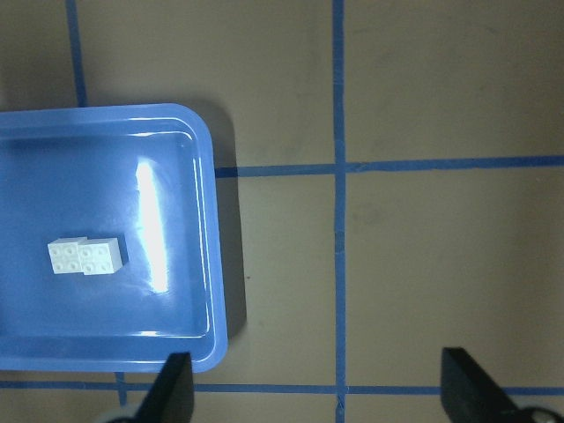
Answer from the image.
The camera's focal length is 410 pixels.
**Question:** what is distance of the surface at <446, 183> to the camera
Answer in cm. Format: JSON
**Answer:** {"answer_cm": 38.1}

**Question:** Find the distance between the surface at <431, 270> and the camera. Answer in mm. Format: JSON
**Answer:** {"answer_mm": 402}

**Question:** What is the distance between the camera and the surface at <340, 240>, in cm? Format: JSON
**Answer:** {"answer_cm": 40.3}

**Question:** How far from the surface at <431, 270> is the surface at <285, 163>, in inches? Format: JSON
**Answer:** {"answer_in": 7.0}

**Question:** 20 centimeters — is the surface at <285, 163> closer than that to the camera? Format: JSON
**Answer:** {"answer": false}

